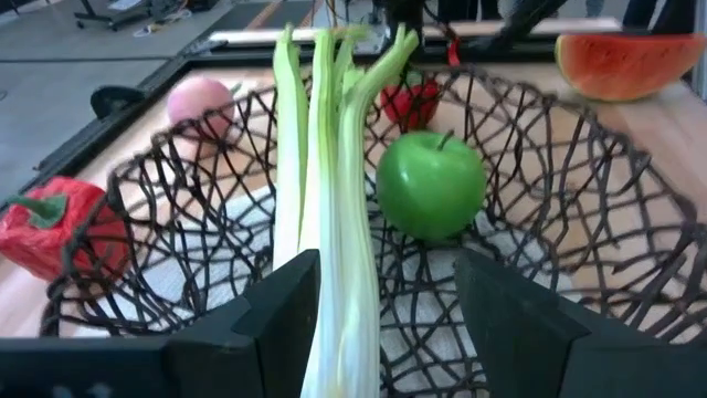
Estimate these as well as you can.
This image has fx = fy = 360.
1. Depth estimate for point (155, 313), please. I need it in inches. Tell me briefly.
Estimated at 8.2 inches.
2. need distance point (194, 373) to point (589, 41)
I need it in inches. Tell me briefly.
roughly 20.0 inches
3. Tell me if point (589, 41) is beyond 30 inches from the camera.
No
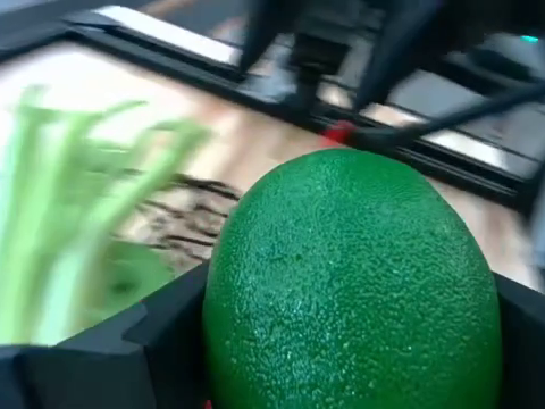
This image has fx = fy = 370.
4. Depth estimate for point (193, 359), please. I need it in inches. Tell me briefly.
Estimated at 3.1 inches.
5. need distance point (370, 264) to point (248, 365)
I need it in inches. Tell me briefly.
roughly 1.2 inches
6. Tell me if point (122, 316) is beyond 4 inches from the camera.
No
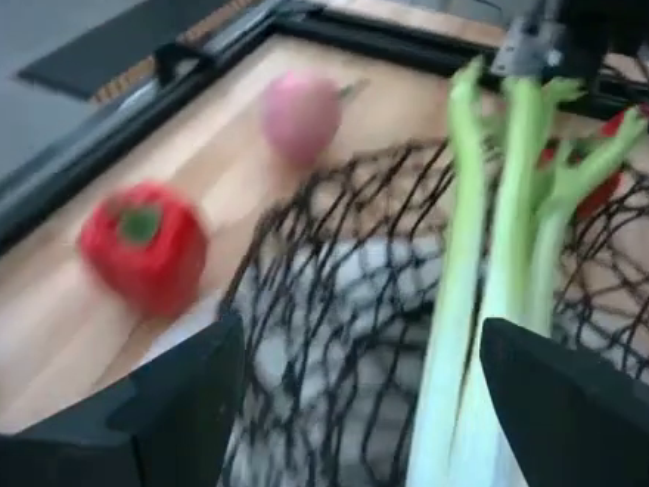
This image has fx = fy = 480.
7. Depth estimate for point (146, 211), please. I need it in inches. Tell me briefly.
Estimated at 11.4 inches.
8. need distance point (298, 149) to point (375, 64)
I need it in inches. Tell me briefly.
roughly 8.5 inches
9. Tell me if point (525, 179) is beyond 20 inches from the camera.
No
